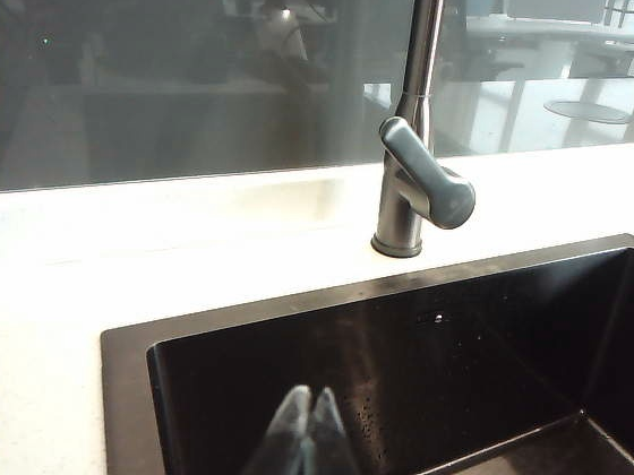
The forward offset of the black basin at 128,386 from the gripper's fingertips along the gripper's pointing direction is 13.7 centimetres.
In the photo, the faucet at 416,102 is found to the right of the gripper.
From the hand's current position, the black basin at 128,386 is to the left.
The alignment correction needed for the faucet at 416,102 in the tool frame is 4.9 centimetres to the right and 4.8 centimetres down.
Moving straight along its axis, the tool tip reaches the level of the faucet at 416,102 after 33.5 centimetres.
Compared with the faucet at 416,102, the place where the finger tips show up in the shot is lower.
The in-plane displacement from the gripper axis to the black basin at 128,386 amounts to 12.3 centimetres to the left and 14.9 centimetres down.
